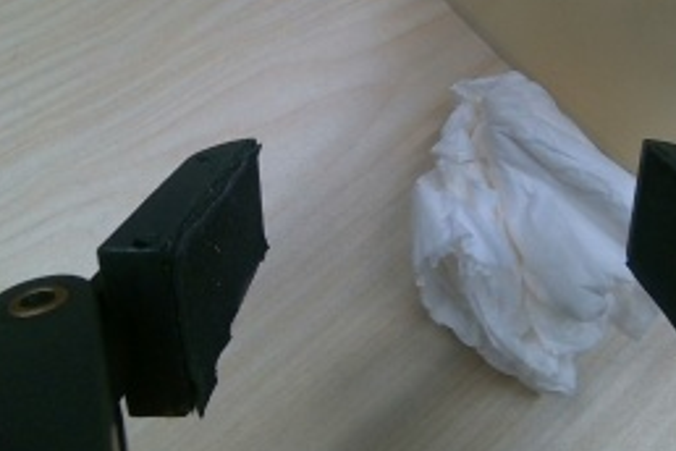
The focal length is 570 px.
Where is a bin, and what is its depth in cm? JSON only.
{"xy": [632, 32], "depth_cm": 13.0}
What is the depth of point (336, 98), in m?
0.174
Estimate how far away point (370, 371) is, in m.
0.137
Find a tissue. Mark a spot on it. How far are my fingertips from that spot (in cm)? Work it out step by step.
Where the fingertips would meet: at (449, 187), depth ≈ 11.4 cm
Tissue: at (520, 242), depth ≈ 12.3 cm
Ahead = object depth - fingertip depth = 12.3 - 11.4 = 0.9 cm
Right of the fingertips ≈ 1.6 cm
Down from the fingertips ≈ 1.3 cm
Total distance = √(ahead² + right² + down²) = √(0.9² + 1.6² + 1.3²) = 2.2 cm
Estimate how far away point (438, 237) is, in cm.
12.3
